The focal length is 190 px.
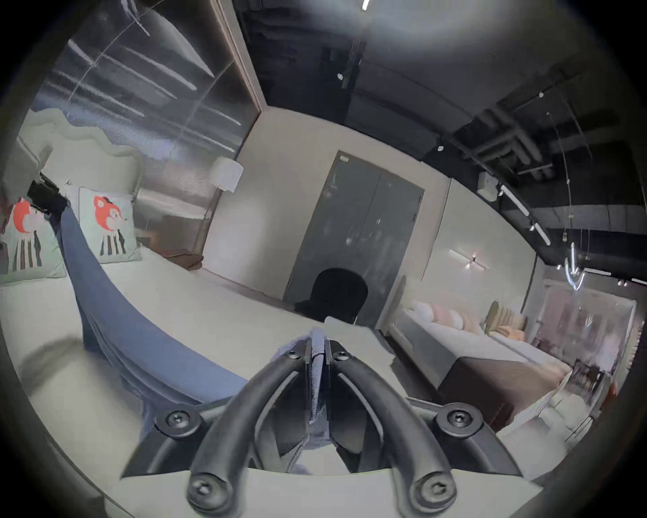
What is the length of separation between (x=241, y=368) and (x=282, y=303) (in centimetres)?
210.1

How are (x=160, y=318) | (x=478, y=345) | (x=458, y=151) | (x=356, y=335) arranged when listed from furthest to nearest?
(x=458, y=151)
(x=478, y=345)
(x=356, y=335)
(x=160, y=318)

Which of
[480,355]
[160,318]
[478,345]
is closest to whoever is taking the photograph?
[160,318]

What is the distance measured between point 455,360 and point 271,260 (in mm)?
2400

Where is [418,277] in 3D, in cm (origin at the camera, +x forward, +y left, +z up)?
(272.1, -145.5, -26.8)

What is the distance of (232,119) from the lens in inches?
72.59

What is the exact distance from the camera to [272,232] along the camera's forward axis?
2.52m

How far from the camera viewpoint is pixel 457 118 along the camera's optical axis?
1.36 m

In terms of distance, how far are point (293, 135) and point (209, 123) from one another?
1284 millimetres

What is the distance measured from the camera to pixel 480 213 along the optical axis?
2671 millimetres

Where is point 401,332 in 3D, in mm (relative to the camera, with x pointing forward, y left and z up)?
(2226, -1002, -934)

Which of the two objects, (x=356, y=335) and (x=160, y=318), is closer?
(x=160, y=318)

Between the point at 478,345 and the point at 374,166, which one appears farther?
the point at 374,166

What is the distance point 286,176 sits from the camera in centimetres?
247.4

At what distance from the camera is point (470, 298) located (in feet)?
9.13

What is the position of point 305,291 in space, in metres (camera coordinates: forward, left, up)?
(2.648, 0.253, -0.436)

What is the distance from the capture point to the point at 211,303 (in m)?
0.77

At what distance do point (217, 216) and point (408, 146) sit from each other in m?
3.00

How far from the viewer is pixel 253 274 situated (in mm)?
2556

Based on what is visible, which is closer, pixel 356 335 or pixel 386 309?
pixel 356 335

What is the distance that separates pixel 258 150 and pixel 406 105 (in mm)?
2079

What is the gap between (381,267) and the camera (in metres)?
2.68

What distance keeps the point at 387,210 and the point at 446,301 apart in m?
1.70
